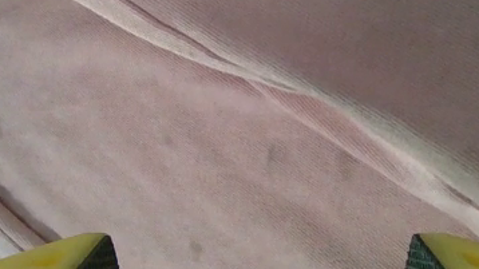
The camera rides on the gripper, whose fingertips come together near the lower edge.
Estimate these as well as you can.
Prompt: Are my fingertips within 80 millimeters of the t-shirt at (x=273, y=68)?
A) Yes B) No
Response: A

